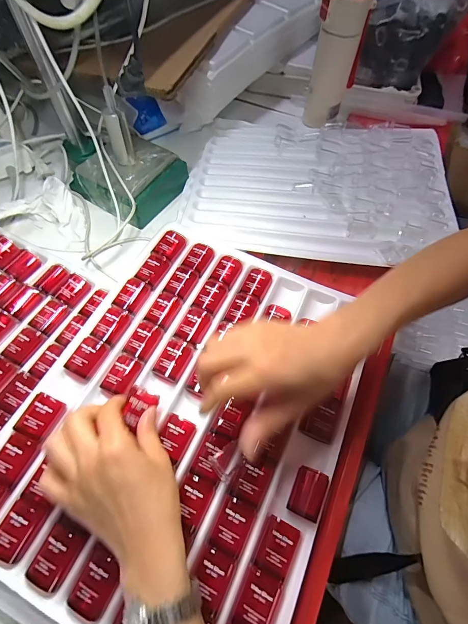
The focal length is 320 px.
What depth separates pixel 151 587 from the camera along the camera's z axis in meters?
0.20

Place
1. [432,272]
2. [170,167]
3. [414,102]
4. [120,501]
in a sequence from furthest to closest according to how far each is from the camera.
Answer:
[414,102], [170,167], [432,272], [120,501]

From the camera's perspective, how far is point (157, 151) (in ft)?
1.63

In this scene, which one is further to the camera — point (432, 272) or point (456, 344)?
point (456, 344)

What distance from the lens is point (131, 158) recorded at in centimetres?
47.7

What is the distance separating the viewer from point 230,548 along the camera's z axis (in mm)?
265

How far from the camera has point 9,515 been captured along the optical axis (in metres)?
0.27

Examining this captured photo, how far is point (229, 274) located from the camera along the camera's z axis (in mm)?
398

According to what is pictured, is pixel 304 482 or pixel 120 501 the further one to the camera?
pixel 304 482

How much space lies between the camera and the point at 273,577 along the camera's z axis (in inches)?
10.14

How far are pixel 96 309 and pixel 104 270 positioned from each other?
0.08 meters

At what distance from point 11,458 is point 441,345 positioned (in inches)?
28.27

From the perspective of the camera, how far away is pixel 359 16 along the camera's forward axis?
48.5 centimetres

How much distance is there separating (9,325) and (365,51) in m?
0.75

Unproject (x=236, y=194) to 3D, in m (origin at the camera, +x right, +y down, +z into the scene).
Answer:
(0.004, -0.183, 0.496)

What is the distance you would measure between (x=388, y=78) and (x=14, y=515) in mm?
867

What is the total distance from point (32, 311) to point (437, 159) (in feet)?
2.10

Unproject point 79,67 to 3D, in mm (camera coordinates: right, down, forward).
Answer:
(-220, -349, 458)

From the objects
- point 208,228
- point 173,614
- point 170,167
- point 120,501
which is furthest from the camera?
point 170,167

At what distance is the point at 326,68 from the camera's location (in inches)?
21.84

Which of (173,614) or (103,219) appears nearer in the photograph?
(173,614)

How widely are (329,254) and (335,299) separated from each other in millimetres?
76

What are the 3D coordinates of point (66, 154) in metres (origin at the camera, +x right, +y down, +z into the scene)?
(-0.268, -0.252, 0.513)
